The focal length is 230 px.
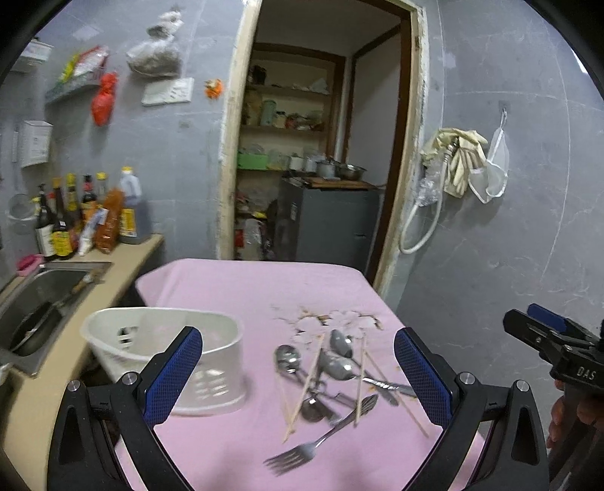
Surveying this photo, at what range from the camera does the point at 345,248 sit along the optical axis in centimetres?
136.1

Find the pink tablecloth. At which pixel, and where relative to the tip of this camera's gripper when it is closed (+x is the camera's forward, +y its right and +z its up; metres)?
[242, 291], offset (0.351, -0.118, -0.024)

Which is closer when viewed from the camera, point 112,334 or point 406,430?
point 112,334

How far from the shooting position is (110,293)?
39.5 cm

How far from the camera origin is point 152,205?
2.208ft

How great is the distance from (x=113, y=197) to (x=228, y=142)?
1.363 ft

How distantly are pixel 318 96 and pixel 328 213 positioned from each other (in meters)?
1.317

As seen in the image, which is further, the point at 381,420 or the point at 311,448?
the point at 381,420

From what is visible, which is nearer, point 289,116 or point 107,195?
point 107,195

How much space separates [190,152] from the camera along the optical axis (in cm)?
63.3

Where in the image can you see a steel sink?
(39, 300)

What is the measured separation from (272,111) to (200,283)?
180.5 cm

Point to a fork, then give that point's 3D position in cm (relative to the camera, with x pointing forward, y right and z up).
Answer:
(317, 442), at (21.7, 2.3, -21.3)

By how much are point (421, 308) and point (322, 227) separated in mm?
662

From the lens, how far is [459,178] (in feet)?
2.042

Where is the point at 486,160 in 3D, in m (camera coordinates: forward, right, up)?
(0.494, 0.589, 0.322)

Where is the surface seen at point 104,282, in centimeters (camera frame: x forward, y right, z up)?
(42.2, -47.2, -4.7)

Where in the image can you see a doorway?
(313,151)

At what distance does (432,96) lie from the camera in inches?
26.28

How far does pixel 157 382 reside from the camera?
65mm

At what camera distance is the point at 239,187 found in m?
1.943

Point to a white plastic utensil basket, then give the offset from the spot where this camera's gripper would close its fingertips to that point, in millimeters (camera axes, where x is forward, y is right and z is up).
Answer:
[218,376], offset (83, -84, -84)
